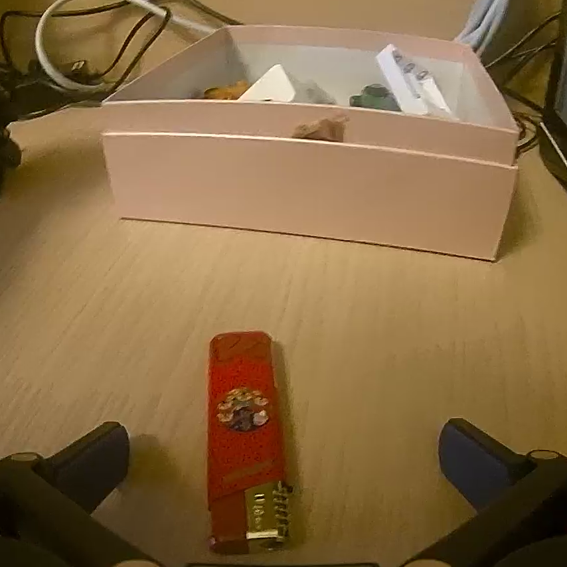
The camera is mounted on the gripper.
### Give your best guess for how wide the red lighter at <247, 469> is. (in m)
0.022 m.

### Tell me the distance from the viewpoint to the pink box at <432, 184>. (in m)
0.207 m.

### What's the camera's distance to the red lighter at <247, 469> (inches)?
5.4 in.

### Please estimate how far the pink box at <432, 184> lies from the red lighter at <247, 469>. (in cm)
14.4 cm.

